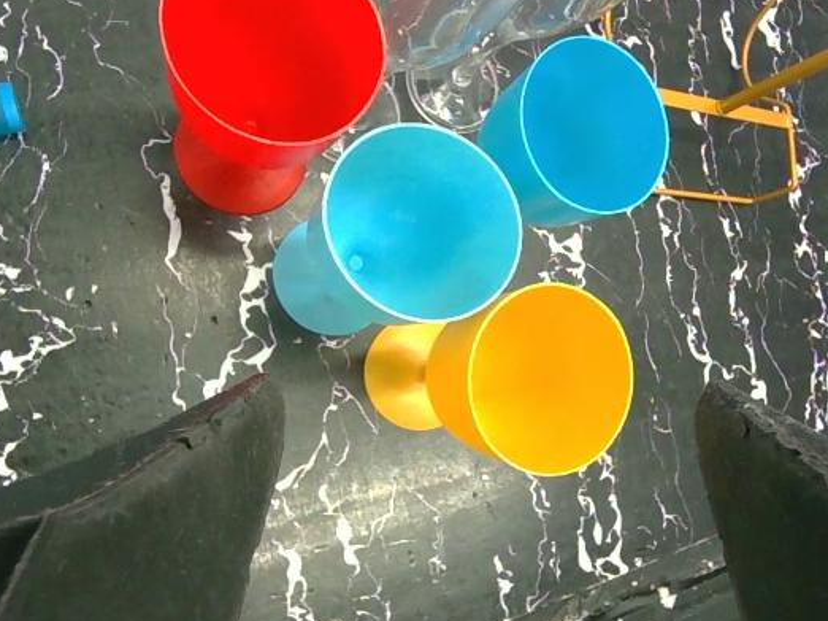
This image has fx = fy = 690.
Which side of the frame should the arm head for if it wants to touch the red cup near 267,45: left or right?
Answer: left
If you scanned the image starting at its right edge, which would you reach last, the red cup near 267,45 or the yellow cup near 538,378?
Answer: the red cup
